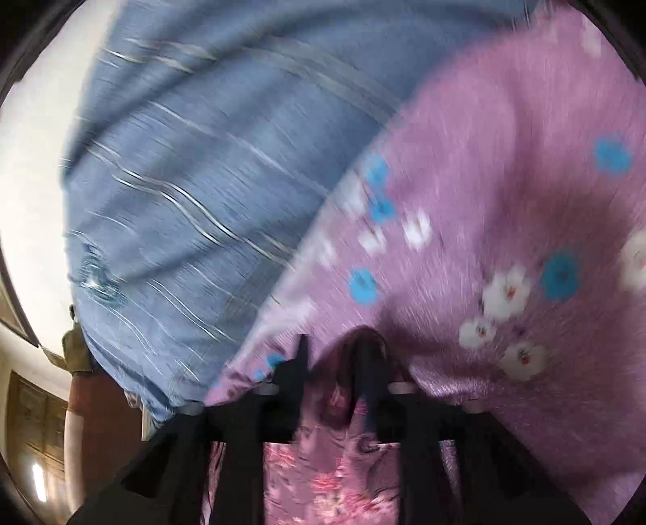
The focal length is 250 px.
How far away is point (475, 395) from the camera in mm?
88

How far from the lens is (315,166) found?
15.9 cm

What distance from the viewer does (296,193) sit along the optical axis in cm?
17.2

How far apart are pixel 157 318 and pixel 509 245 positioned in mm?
394

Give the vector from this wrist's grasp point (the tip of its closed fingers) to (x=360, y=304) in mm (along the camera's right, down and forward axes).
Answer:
(21, -18, 35)

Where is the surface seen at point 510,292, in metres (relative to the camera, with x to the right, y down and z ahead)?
(0.080, 0.007, 0.087)

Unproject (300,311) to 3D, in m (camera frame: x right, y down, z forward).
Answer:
(-0.025, 0.032, 0.226)

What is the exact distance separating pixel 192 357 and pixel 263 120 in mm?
331

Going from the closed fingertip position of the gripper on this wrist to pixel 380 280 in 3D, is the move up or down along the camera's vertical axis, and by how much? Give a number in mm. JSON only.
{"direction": "up", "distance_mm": 34}

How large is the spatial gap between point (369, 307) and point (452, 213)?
0.078 meters

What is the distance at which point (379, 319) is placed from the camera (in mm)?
147

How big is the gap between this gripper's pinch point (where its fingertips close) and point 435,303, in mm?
60

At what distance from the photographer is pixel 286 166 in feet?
0.527

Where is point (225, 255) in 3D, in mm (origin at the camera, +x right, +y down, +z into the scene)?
(-93, -20, 213)

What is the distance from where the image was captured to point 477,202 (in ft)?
0.346

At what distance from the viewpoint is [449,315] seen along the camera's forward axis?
112 mm

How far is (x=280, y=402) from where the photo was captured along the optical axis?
0.075 meters

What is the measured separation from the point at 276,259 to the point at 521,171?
191mm

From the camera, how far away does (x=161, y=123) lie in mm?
143

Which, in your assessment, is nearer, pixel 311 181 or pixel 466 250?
pixel 466 250

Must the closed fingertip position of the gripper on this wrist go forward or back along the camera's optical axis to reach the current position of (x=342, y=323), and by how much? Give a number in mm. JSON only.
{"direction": "forward", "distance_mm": 45}

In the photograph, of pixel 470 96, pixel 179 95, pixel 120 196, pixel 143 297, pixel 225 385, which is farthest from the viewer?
pixel 225 385

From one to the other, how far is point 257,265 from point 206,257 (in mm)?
52

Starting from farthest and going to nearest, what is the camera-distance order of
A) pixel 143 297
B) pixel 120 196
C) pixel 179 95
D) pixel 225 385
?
pixel 225 385 → pixel 143 297 → pixel 120 196 → pixel 179 95

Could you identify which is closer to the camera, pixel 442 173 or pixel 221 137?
pixel 442 173

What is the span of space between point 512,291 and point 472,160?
0.071 m

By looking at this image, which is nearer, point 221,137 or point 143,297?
point 221,137
